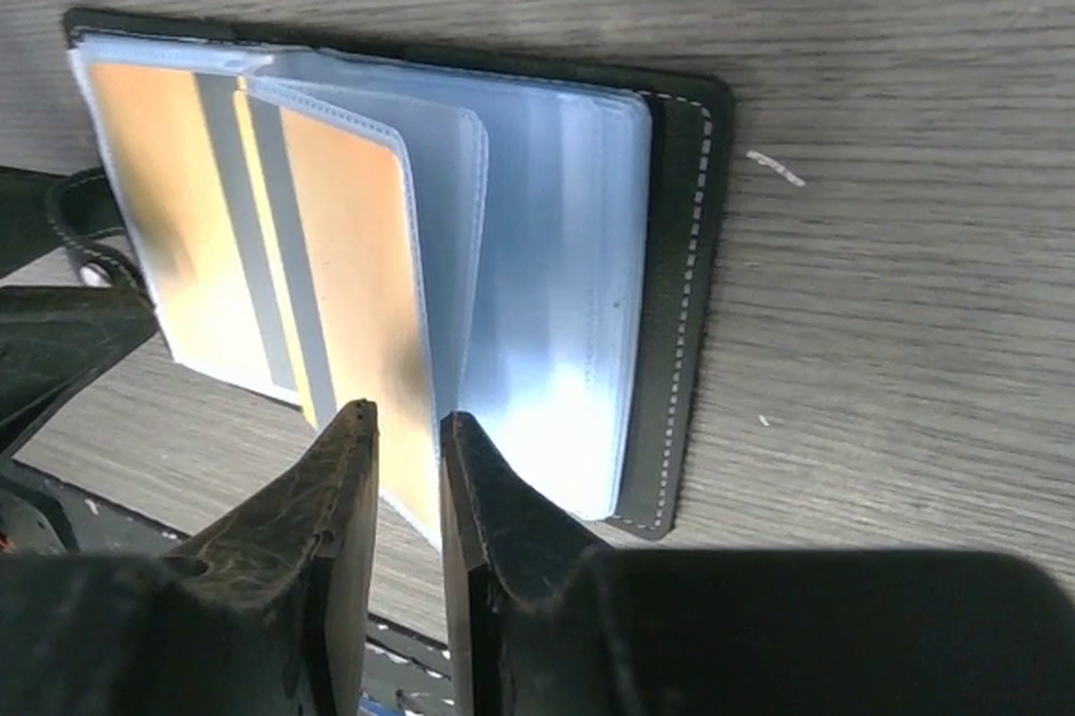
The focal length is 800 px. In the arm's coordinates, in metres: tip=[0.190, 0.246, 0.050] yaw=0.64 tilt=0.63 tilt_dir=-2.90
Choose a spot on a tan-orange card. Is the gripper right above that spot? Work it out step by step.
Tan-orange card: at (356, 241)
Where the gripper would land: (451, 378)
Error right in the picture ≈ -0.020 m
Error up in the picture ≈ 0.026 m
Picture right, in the arm's axes = (cos(yaw), sin(yaw)) = (cos(0.64), sin(0.64)) = (0.802, 0.597)
Picture up, in the arm's axes = (-sin(yaw), cos(yaw)) = (-0.597, 0.802)
Move = error right · picture right + error up · picture up = -0.020 · (0.802, 0.597) + 0.026 · (-0.597, 0.802) = (-0.032, 0.009) m
New position = tip + move = (0.190, 0.246) + (-0.032, 0.009) = (0.158, 0.255) m
Distance to move = √((-0.032)² + 0.009²) = 0.033 m
Lined up (within 0.02 m)? 0.033 ≥ 0.02, so no
